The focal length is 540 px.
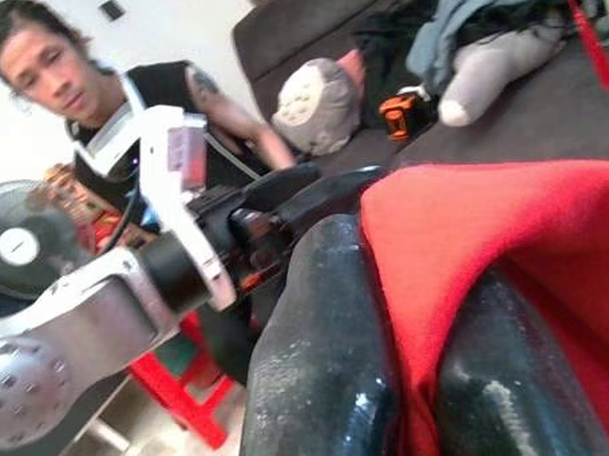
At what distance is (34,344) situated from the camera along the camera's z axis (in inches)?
10.48

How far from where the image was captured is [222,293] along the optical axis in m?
0.29

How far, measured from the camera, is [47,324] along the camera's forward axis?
0.27 m

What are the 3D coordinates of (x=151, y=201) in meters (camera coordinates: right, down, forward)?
(-0.083, -0.015, 0.296)

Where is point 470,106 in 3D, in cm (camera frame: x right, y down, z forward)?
(29.3, -21.7, 95.1)

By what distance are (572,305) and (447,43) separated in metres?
1.01

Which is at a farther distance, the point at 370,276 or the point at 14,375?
the point at 14,375

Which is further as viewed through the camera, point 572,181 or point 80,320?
point 80,320

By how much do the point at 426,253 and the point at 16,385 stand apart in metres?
0.26

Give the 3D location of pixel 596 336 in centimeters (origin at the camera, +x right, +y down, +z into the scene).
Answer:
(4.5, 1.7, 7.9)

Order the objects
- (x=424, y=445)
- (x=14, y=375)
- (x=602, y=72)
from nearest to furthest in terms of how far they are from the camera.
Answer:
(x=424, y=445)
(x=14, y=375)
(x=602, y=72)

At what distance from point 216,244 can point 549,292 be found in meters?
0.22

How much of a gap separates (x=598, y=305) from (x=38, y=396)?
26.7 centimetres

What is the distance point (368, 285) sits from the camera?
64 mm

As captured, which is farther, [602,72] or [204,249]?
[602,72]

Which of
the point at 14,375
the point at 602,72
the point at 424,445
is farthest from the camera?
the point at 602,72

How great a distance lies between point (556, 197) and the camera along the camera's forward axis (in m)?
0.06

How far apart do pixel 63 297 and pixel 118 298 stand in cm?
2.7

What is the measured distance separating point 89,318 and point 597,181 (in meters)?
0.26

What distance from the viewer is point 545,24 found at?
3.133ft

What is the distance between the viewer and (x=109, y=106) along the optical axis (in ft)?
4.06

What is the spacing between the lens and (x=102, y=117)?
123.9cm

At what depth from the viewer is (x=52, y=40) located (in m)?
1.12
